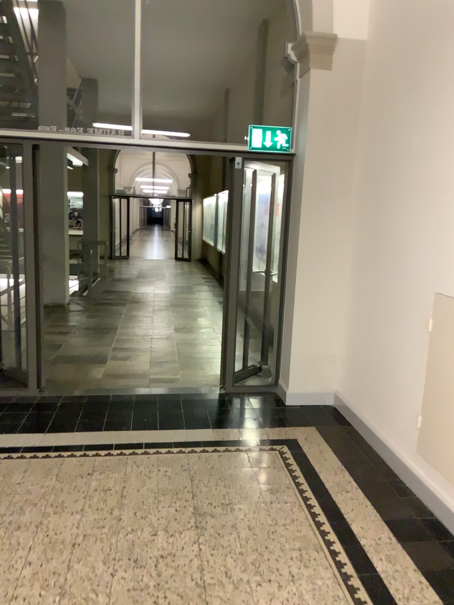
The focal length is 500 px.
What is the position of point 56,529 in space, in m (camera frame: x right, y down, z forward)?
(-0.85, 1.18, 2.52)

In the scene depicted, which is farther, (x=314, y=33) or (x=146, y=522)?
(x=314, y=33)

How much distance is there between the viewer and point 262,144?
4270 mm

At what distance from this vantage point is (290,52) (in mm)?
3955

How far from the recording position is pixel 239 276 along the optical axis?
439 cm

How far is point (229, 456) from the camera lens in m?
3.37

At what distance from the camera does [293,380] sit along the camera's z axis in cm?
432

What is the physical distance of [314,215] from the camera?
411 centimetres

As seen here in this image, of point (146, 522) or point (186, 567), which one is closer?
point (186, 567)

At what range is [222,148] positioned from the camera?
4.21 meters

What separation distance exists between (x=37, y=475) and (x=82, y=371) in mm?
1927

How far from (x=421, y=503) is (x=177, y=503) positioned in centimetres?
139

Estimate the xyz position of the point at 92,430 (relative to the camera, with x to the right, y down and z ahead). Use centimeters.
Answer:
(-97, 98, 365)

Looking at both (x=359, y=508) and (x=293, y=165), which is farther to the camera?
(x=293, y=165)

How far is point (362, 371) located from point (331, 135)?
1.90m

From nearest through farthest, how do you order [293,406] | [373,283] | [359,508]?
[359,508], [373,283], [293,406]

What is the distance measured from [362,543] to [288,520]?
389 mm

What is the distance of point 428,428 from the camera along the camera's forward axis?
9.50 feet

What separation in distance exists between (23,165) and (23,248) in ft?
2.41

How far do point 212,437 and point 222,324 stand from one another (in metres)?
1.22

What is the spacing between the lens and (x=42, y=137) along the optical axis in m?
4.06

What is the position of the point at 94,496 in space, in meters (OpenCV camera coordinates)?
(-0.74, 1.13, 2.83)

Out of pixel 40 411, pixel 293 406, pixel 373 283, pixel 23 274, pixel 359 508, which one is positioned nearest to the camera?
pixel 359 508
